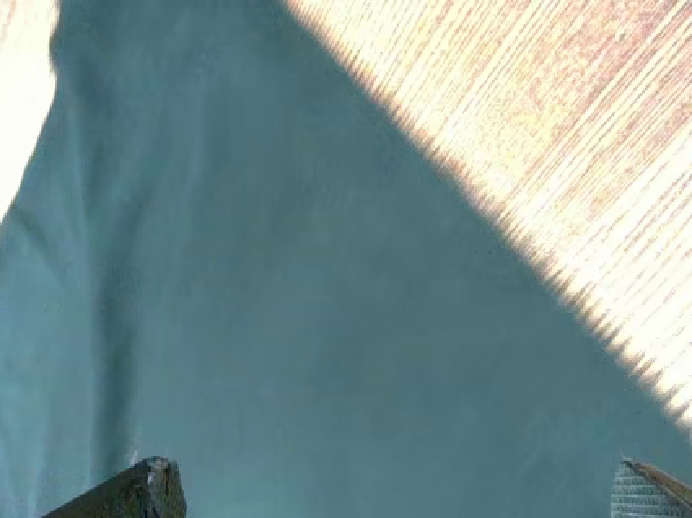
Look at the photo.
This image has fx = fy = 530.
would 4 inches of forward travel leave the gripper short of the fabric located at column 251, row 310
Yes.

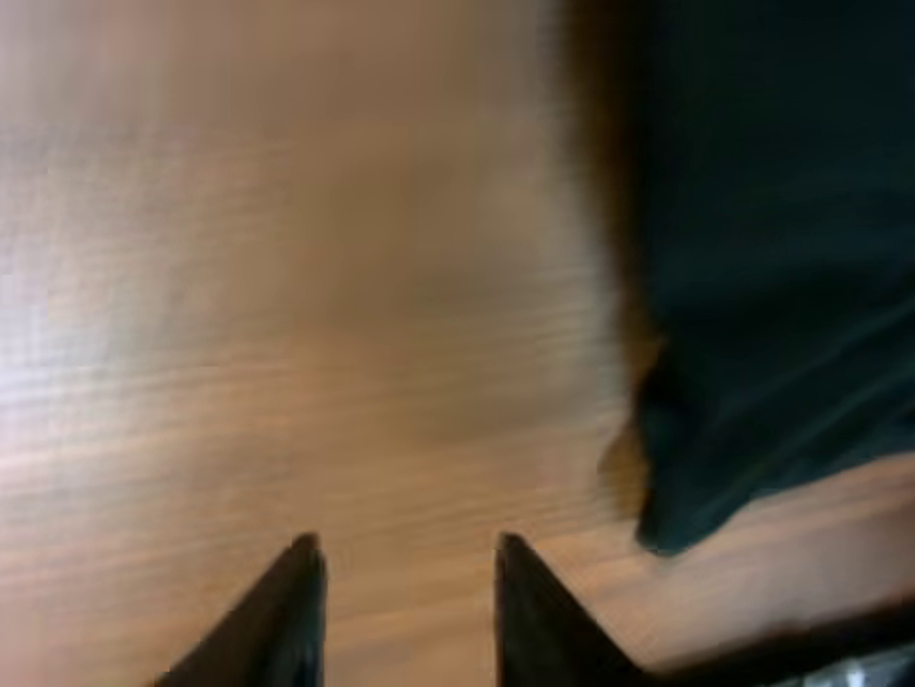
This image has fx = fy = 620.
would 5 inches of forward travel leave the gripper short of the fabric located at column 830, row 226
No.

